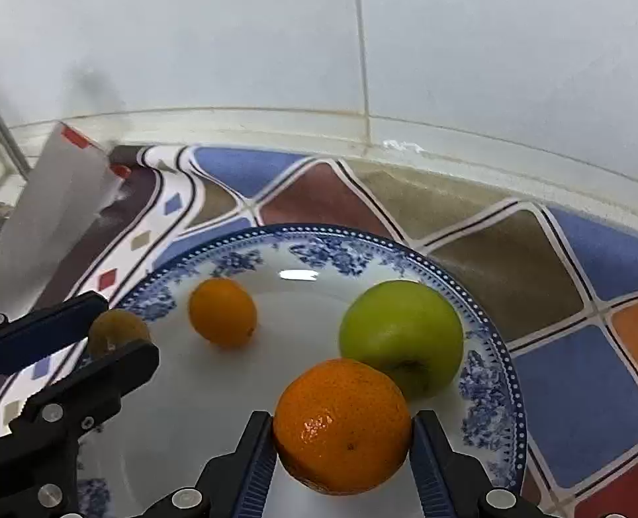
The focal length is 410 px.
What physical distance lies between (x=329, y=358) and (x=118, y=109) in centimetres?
26.9

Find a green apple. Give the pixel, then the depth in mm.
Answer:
(402, 337), 140 mm

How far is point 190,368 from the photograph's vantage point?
190 millimetres

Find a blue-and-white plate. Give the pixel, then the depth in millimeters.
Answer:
[490, 384], 154 millimeters

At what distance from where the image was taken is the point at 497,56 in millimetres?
160

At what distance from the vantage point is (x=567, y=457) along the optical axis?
0.14 metres

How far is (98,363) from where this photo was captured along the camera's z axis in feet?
0.39

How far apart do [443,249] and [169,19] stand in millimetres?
219

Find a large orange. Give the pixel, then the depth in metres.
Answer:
(343, 427), 0.096 metres

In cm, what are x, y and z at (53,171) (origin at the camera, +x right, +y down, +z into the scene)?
(-19.3, -7.0, 24.8)

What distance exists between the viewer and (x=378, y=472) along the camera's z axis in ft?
0.31

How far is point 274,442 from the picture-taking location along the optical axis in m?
0.10

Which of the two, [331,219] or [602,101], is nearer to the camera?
[602,101]

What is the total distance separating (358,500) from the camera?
5.43 inches

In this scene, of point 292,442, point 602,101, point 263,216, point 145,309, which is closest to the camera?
point 292,442

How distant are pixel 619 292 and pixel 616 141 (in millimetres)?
77

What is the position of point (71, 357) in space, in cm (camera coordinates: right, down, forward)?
(-15.2, 5.5, 21.0)

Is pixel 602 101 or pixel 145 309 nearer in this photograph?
pixel 602 101

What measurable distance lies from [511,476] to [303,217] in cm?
17.5

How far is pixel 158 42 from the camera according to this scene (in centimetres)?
23.1

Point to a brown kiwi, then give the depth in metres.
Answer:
[118, 327], 0.139 metres
